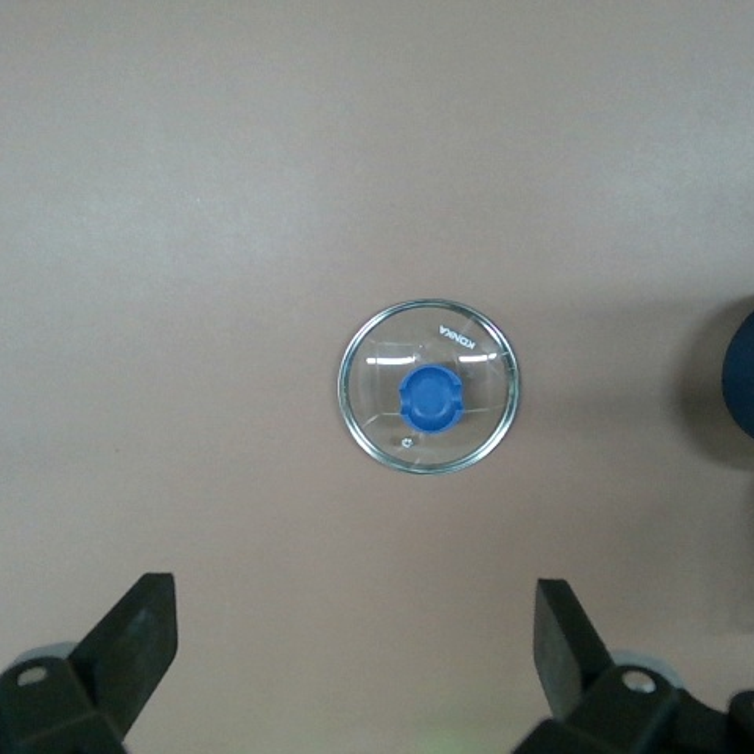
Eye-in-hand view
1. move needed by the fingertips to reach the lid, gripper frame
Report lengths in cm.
right 4.0 cm; up 4.2 cm; forward 36.8 cm
